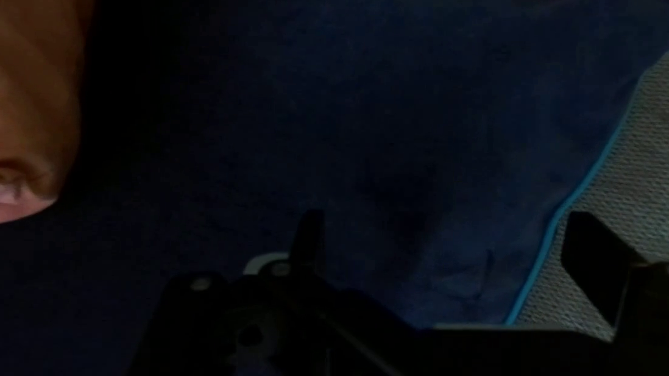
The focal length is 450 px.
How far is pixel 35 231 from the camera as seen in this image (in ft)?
0.749

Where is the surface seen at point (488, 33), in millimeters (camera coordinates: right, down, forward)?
(70, -70, 199)

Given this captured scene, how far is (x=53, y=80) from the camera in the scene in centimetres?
18.6

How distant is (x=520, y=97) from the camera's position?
7.74 inches

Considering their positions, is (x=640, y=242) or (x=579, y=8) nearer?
(x=579, y=8)

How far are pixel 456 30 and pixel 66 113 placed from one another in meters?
0.173

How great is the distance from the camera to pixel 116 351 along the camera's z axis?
0.217 m

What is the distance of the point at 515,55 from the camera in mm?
197

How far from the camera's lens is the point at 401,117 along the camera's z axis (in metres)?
0.206

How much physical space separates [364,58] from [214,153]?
0.084 metres

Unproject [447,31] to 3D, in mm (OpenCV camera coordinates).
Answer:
(52, -72, 201)

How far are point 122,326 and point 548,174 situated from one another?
208mm

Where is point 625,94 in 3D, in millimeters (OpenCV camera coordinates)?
(129, -41, 190)

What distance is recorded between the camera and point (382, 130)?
20.8cm

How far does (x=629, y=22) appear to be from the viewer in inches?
7.32

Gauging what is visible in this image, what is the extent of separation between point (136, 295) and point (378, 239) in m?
0.117

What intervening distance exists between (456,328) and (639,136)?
205 mm

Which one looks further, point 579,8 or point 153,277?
point 153,277

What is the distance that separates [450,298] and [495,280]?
22 millimetres

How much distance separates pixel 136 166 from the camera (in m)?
0.222
